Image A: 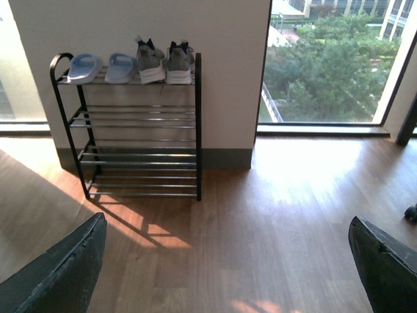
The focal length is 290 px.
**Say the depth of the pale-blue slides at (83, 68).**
101.0 cm or so.

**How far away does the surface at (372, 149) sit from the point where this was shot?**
It's about 159.2 cm away.

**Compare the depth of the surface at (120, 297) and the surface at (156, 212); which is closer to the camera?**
It looks like the surface at (120, 297) is nearer.

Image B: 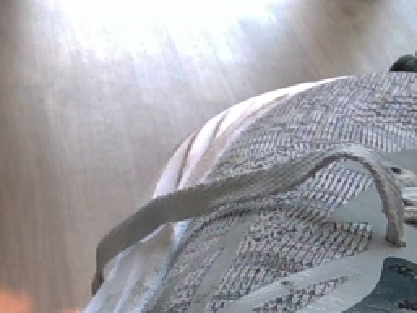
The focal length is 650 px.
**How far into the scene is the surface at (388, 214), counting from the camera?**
About 12.4 cm from the camera.

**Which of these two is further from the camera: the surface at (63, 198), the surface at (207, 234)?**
I think the surface at (63, 198).

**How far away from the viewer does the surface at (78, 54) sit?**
About 102.9 cm from the camera.

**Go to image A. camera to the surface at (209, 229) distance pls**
109.0 cm from the camera.

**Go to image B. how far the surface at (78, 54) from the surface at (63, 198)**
~33.4 cm

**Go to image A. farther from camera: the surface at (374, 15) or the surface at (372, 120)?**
Farther: the surface at (372, 120)

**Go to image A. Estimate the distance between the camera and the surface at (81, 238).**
Its depth is about 8.3 cm.

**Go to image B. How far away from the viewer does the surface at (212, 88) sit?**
102.8 cm, roughly.

